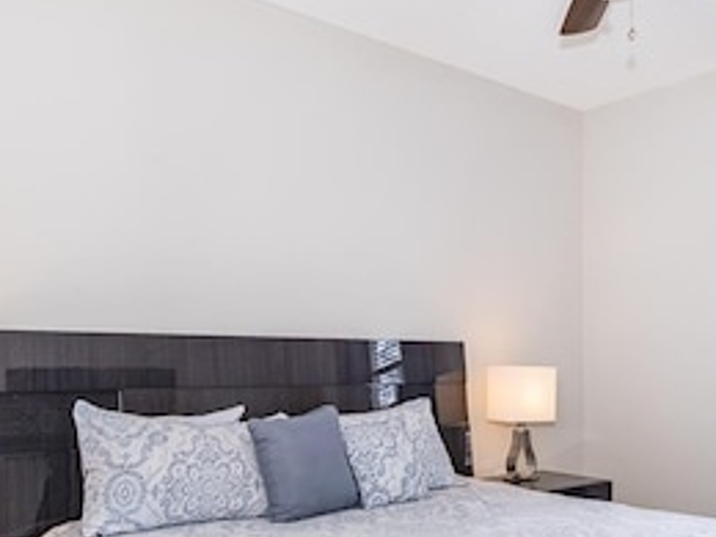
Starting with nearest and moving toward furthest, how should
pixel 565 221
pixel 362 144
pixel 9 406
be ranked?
pixel 9 406 < pixel 362 144 < pixel 565 221

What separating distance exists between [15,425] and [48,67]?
129cm

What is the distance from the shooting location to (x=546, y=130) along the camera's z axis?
456 centimetres

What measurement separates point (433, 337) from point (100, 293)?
5.37 feet

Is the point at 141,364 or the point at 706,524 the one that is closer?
the point at 706,524

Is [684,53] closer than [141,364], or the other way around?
[141,364]

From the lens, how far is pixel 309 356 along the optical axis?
3.37 meters

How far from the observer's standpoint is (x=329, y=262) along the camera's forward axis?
3606 mm

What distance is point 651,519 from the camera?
2373 mm

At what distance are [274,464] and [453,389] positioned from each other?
56.1 inches

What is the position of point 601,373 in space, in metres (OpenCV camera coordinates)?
(1.45, 0.63, 4.44)

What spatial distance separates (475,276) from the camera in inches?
162

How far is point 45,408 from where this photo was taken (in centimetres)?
277

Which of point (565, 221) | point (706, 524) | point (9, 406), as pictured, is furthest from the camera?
point (565, 221)

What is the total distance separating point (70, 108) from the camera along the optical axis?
306cm

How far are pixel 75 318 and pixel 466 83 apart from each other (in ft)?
7.68

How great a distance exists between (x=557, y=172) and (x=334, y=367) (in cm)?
199

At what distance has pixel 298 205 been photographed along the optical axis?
11.6 ft

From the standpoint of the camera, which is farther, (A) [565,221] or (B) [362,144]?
(A) [565,221]

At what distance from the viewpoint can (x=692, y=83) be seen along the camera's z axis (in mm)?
4156

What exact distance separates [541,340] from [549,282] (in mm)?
344

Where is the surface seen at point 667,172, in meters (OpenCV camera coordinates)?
(1.71, -0.51, 4.21)

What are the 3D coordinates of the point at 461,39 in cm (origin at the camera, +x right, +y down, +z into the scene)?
(51, -106, 386)
